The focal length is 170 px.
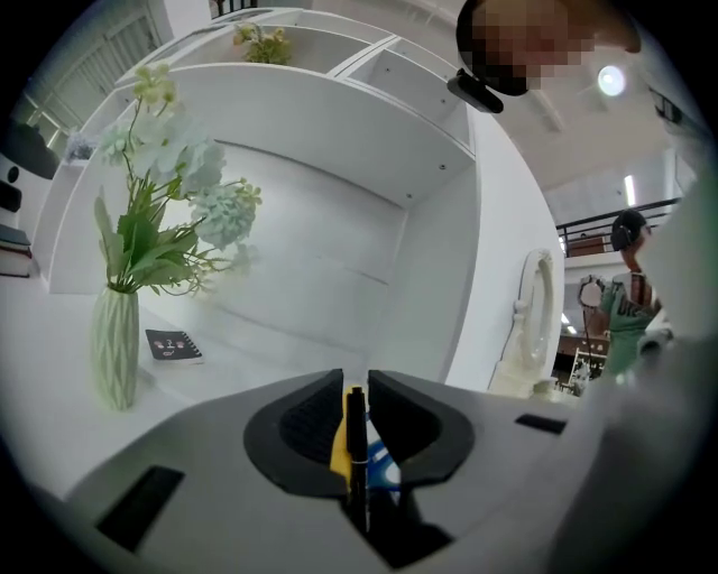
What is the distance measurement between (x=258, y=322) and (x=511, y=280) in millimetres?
998

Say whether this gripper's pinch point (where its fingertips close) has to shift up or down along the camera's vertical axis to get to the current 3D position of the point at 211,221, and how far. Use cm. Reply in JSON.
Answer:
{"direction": "up", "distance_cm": 9.4}

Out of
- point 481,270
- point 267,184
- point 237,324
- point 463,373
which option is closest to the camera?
point 481,270

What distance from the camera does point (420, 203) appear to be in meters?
0.41

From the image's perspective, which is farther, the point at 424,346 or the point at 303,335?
the point at 303,335

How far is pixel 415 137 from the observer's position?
0.788 ft

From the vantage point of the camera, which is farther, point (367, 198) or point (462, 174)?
point (367, 198)

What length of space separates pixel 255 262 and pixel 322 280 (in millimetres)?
164

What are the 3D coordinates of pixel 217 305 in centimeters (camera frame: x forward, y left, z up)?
(31.7, 32.0, -4.2)

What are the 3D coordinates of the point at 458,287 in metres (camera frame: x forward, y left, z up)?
(0.227, -0.146, -0.001)

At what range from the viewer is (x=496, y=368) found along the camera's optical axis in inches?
23.52

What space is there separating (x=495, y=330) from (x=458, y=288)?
0.60m

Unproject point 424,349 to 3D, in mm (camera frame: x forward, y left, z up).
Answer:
(250, -104, -99)

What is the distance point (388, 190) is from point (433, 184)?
0.12m

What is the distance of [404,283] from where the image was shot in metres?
0.38

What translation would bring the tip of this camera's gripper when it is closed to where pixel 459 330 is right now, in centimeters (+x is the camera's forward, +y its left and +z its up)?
(9.4, -12.7, -0.4)

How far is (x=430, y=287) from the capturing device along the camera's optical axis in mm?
287

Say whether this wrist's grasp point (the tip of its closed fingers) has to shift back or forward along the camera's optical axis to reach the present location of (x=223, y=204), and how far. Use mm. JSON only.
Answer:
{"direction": "back", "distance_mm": 25}

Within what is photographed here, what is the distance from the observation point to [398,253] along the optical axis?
448 millimetres

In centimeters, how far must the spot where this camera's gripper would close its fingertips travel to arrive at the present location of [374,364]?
29.4

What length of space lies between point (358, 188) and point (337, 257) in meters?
0.21

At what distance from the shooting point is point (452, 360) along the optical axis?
197 mm

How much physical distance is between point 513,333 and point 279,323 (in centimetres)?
96.2

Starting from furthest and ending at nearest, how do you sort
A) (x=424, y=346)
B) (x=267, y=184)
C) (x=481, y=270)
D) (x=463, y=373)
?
(x=463, y=373), (x=267, y=184), (x=424, y=346), (x=481, y=270)

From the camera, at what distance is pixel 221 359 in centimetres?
25.1

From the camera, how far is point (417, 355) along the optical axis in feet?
0.85

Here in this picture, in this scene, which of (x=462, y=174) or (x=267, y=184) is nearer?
(x=462, y=174)
